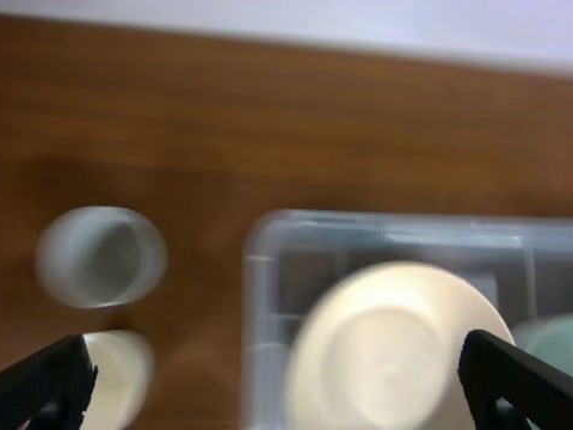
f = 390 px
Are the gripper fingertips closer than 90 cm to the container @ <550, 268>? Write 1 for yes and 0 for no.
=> 1
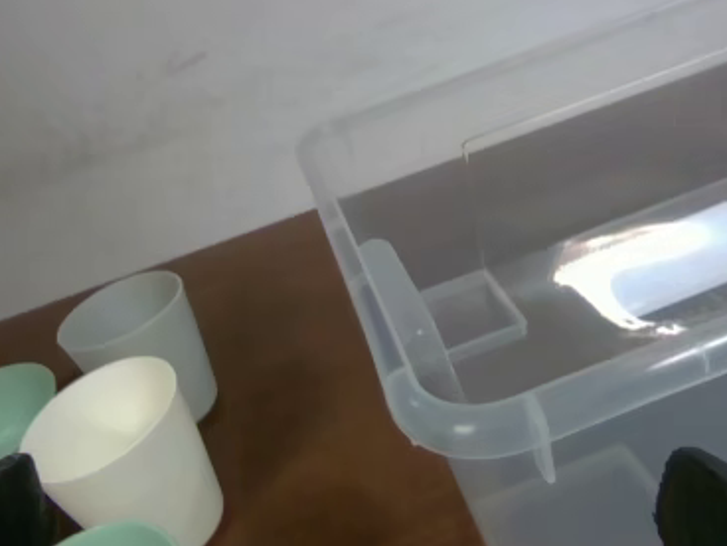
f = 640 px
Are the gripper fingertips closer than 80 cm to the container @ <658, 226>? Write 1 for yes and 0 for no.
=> 1
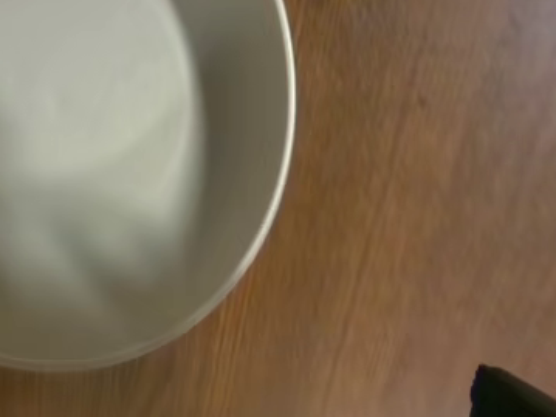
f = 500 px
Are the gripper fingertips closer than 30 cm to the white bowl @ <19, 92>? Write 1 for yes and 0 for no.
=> 1
